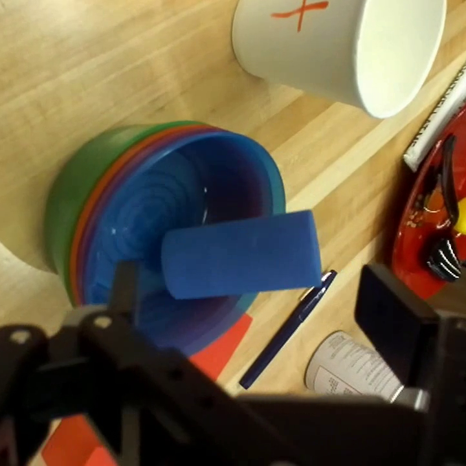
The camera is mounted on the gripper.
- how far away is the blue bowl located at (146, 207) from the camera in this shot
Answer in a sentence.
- The blue bowl located at (146, 207) appears at a camera distance of 250 mm.
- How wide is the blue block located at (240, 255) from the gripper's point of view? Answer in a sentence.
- The span of the blue block located at (240, 255) from edge to edge is 35 mm.
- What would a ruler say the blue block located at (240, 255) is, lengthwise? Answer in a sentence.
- Along its longest axis, the blue block located at (240, 255) measures 79 mm.
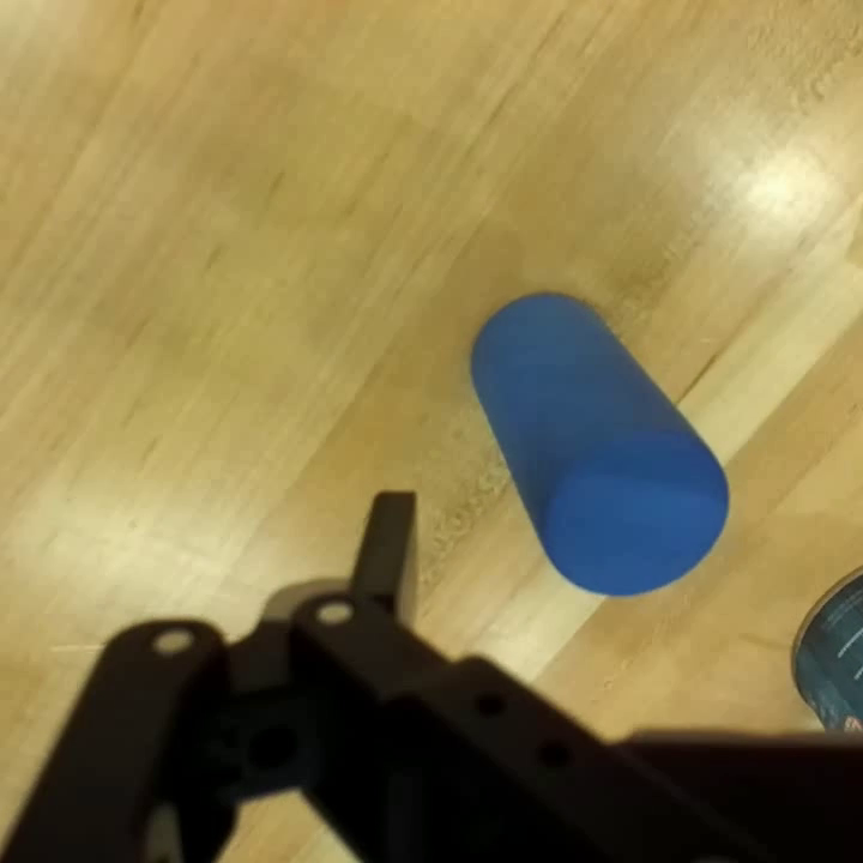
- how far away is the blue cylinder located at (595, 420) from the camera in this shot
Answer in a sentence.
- The blue cylinder located at (595, 420) appears at a camera distance of 167 mm.
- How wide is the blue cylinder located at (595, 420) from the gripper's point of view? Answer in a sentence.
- The span of the blue cylinder located at (595, 420) from edge to edge is 35 mm.
